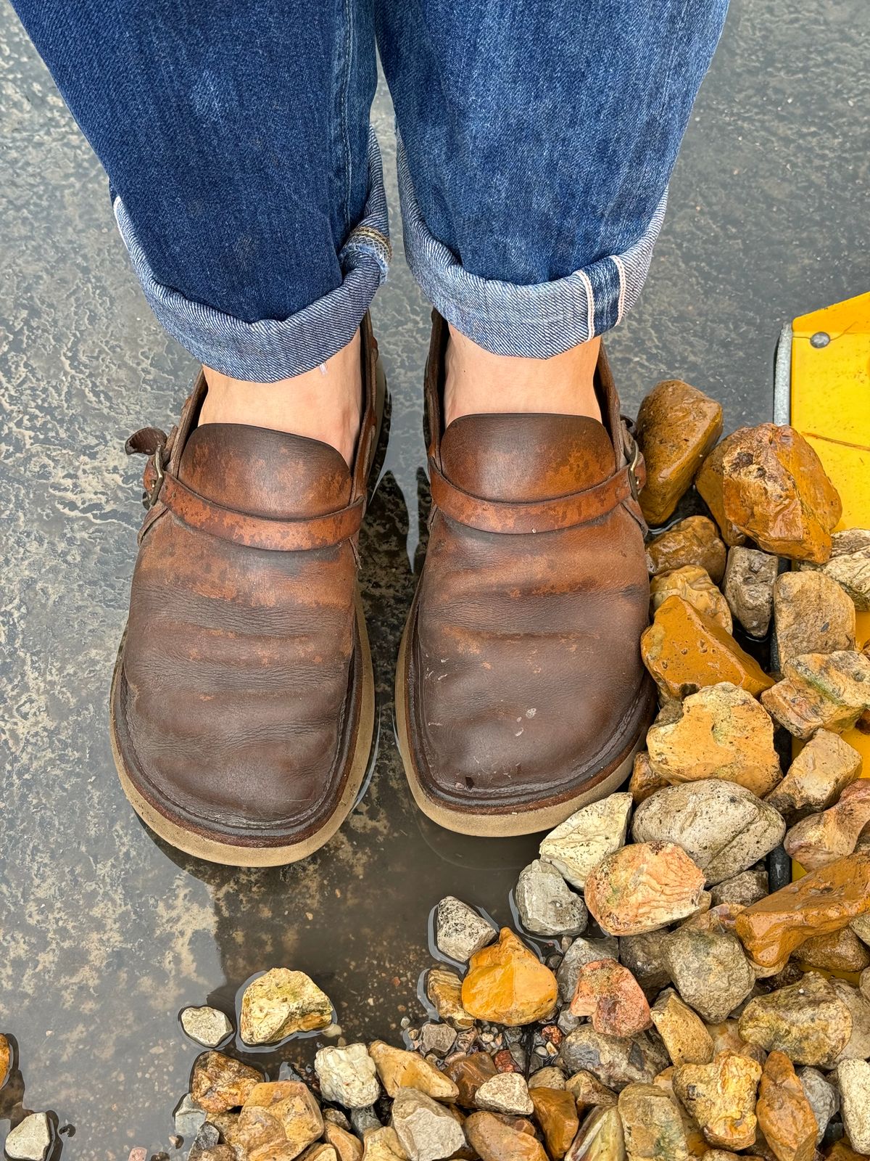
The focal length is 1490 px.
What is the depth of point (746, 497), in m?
0.674
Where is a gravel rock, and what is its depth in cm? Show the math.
Position in the image: (711, 824)
Opposite edges: (637, 810), (781, 839)
Size in the image = √((781 - 637)² + (839 - 810)²) = 147 px
Actual size ≈ 6.0 cm
Depth = focal length · actual size / size in the image = 1490 · 6.0 / 147 = 60.8 cm
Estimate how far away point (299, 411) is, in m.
0.611
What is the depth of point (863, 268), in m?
0.802
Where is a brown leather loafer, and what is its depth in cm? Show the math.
Position in the image: (246, 638)
Opposite edges: (232, 862), (367, 318)
Size in the image = √((367 - 232)² + (862 - 318)²) = 561 px
Actual size ≈ 23.3 cm
Depth = focal length · actual size / size in the image = 1490 · 23.3 / 561 = 61.9 cm
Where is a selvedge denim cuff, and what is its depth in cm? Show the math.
Position in the image: (270, 334)
Opposite edges: (174, 338), (388, 266)
Size in the image = √((388 - 174)² + (338 - 266)²) = 226 px
Actual size ≈ 8.5 cm
Depth = focal length · actual size / size in the image = 1490 · 8.5 / 226 = 56.0 cm
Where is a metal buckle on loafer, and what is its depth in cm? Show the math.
Position in the image: (632, 461)
Opposite edges: (623, 424), (637, 499)
Size in the image = √((637 - 623)² + (499 - 424)²) = 76 px
Actual size ≈ 3.4 cm
Depth = focal length · actual size / size in the image = 1490 · 3.4 / 76 = 66.7 cm
